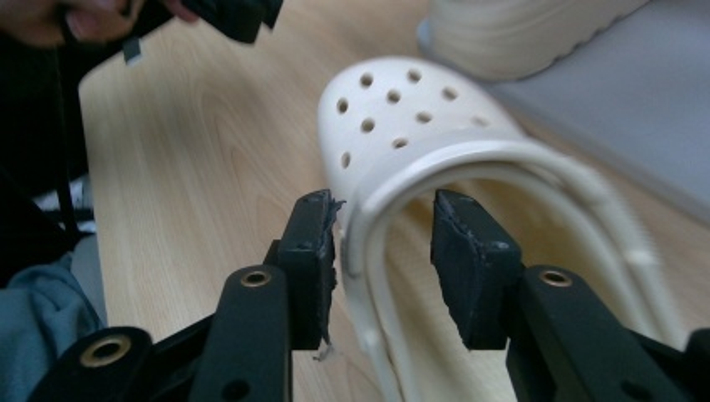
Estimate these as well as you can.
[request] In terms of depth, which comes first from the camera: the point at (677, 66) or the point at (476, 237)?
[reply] The point at (476, 237)
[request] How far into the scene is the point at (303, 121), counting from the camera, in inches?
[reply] ~11.1in
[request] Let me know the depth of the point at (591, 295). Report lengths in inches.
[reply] ~2.5in
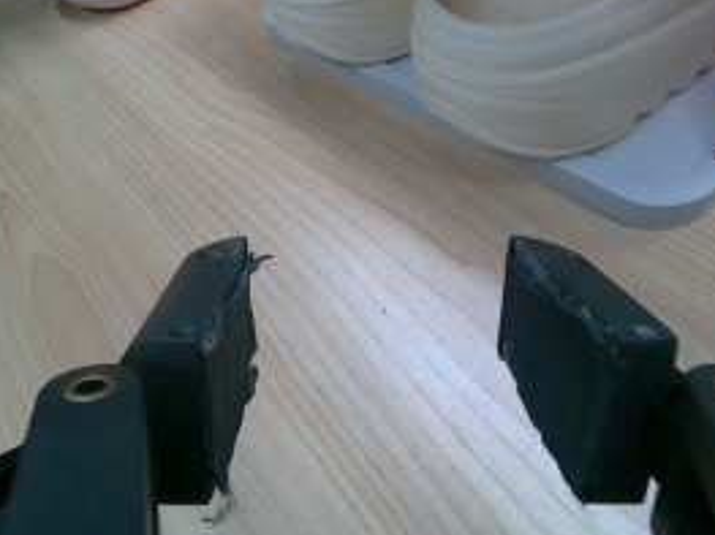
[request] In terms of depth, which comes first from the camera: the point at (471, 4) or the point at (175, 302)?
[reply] The point at (175, 302)
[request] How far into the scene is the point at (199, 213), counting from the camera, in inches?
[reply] ~10.2in
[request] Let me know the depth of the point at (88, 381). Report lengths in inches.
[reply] ~2.7in
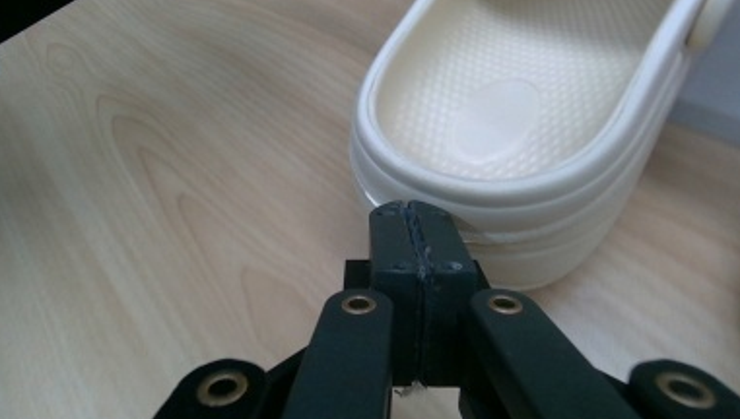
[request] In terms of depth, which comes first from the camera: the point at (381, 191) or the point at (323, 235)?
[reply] The point at (381, 191)
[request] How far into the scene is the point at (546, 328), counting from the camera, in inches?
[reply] ~2.6in
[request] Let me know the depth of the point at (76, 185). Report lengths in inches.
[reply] ~8.9in
